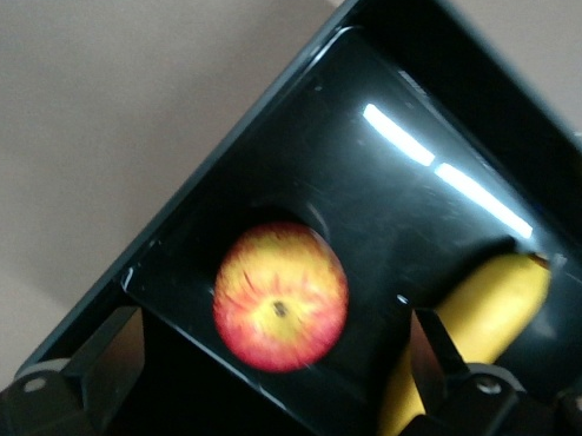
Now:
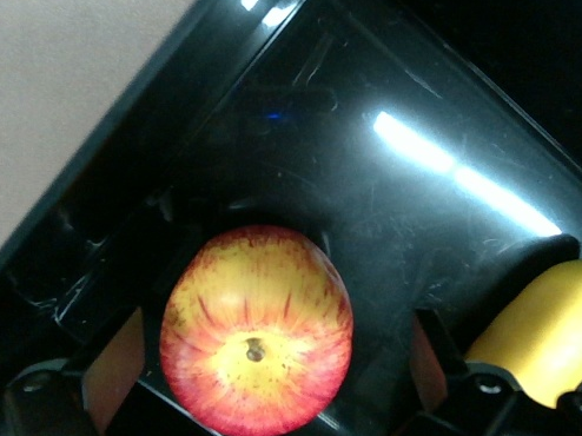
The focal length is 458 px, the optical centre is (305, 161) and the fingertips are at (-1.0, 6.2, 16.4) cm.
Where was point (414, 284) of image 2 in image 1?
[391, 267]
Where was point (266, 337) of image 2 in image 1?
[289, 301]
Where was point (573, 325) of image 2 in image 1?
[503, 301]
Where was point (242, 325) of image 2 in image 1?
[274, 292]
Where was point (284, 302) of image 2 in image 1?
[302, 278]
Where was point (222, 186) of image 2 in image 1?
[252, 190]
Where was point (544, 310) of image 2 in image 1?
[485, 290]
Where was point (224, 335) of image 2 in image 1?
[261, 298]
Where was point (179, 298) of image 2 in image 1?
[229, 272]
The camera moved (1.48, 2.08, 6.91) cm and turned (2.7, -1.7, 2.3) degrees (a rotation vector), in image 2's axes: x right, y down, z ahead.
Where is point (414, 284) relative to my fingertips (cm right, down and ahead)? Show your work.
Same point in image 1: (391, 267)
Lens distortion: small
Without the rotation = (391, 267) rotated by (-2.7, 1.7, -2.3) degrees = (411, 287)
Parallax in x = 411 - 414 = -3 px, too small to triangulate
Estimated depth: about 22.1 cm
Right of the camera = (x - centre x) * depth / focal length = (414 - 305) * 22.1 / 458 = 5.3 cm
Down from the camera = (y - centre y) * depth / focal length = (284 - 161) * 22.1 / 458 = 5.9 cm
Offset = (right, down, depth) - fingertips = (5.3, 5.9, 22.1) - (-1.0, 6.2, 16.4) = (6.3, -0.3, 5.7) cm
Between the fingers? no
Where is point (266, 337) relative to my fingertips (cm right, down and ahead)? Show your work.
Same point in image 1: (289, 301)
Lens distortion: small
Without the rotation = (289, 301) rotated by (-2.7, 1.7, -2.3) degrees = (309, 325)
Parallax in x = 309 - 266 = 43 px
Pixels from centre = 309 - 305 = 4 px
Depth = (focal length * move right - pixels from centre * move ahead) / parallax = (458 * 1.48 - 4 * 6.91) / 43 = (677.84 - 27.64) / 43 = 650.2 / 43 = 15.1 cm
Right of the camera = (x - centre x) * depth / focal length = (266 - 305) * 15.1 / 458 = -1.3 cm
Down from the camera = (y - centre y) * depth / focal length = (337 - 161) * 15.1 / 458 = 5.8 cm
Offset = (right, down, depth) - fingertips = (-1.3, 5.8, 15.1) - (-1.0, 6.2, 16.4) = (-0.3, -0.4, -1.3) cm
Between the fingers? yes
